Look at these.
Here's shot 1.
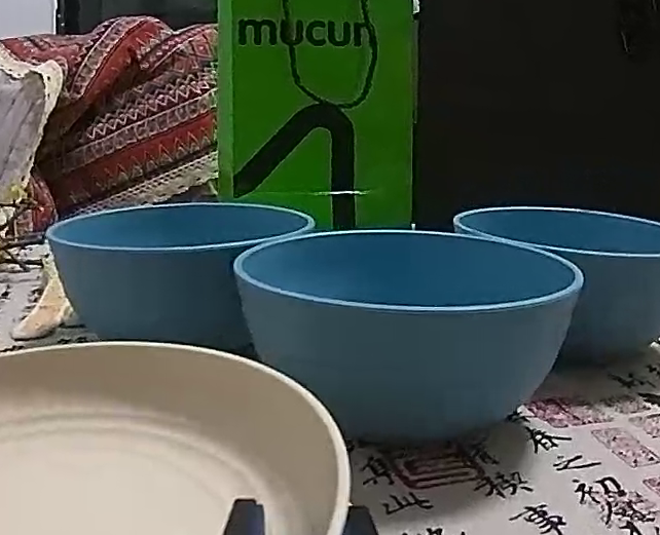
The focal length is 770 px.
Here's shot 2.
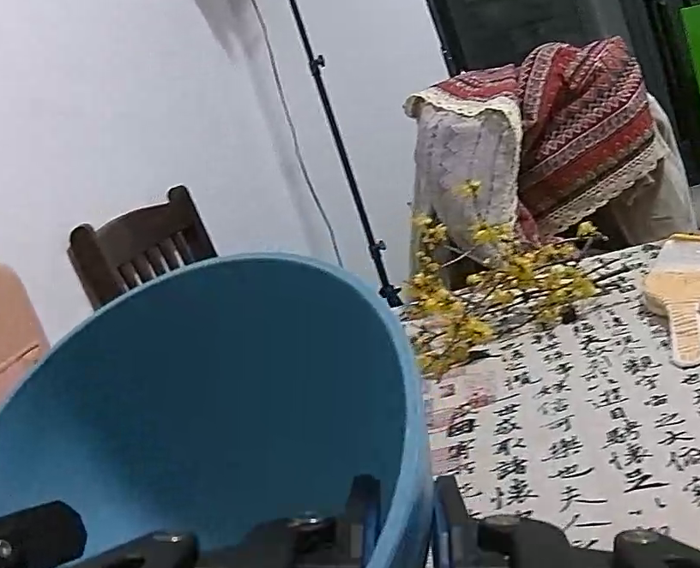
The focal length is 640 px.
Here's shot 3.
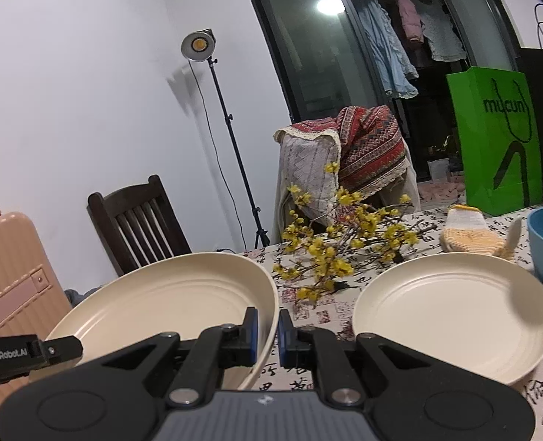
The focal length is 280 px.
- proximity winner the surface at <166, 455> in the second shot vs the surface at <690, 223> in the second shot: the surface at <166, 455> in the second shot
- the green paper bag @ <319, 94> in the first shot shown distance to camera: 69.3 cm
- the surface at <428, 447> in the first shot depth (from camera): 32.1 cm
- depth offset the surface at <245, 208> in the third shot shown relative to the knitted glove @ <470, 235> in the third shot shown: 143.3 cm
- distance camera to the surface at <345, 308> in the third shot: 29.2 cm
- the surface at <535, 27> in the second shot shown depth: 200.5 cm
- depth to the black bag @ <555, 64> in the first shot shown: 65.5 cm
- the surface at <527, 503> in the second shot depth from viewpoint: 35.3 cm
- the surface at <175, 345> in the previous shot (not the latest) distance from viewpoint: 19.6 cm
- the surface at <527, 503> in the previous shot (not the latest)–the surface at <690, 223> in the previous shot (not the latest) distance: 112.2 cm
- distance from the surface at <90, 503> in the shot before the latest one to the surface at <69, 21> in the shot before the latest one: 119.3 cm
